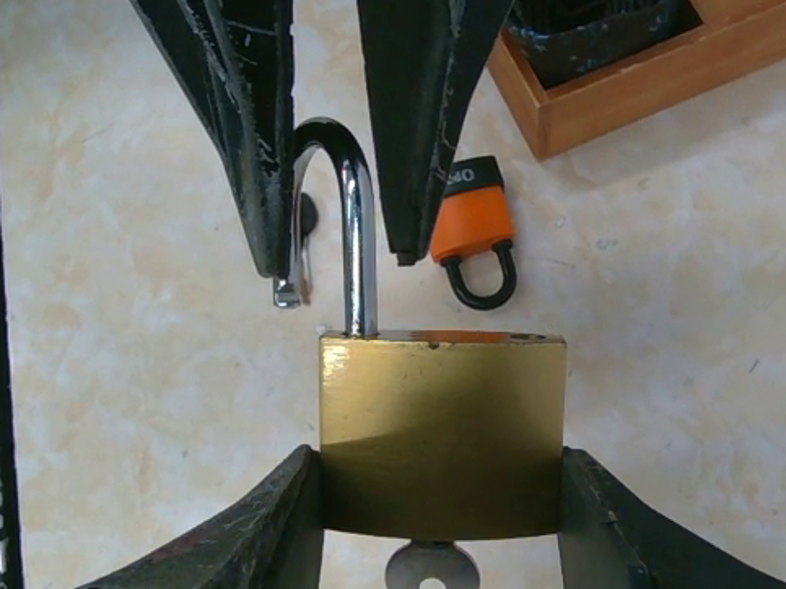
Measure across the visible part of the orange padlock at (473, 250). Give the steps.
Physical size: about 7.3 cm
Opposite edges: (467, 159), (477, 310)
Size in pixels = sqrt((477 - 467)^2 + (310 - 159)^2) = 151 px
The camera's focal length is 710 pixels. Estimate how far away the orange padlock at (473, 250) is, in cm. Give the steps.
Depth = focal length * physical size / size in pixels = 710 * 7.3 / 151 = 34.3 cm
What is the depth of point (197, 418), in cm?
34.5
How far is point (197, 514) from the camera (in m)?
0.333
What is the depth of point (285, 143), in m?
0.130
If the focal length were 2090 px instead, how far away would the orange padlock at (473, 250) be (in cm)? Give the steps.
Depth = focal length * physical size / size in pixels = 2090 * 7.3 / 151 = 101.0 cm
